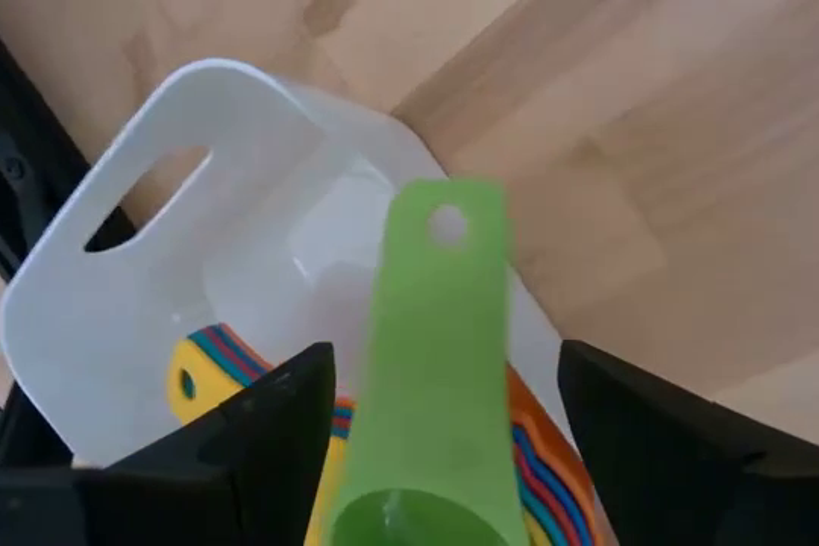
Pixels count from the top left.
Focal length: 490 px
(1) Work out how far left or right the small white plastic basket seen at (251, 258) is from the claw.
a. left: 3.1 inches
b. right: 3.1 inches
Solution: a. left: 3.1 inches
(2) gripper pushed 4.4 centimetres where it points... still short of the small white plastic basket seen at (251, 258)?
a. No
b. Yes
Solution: b. Yes
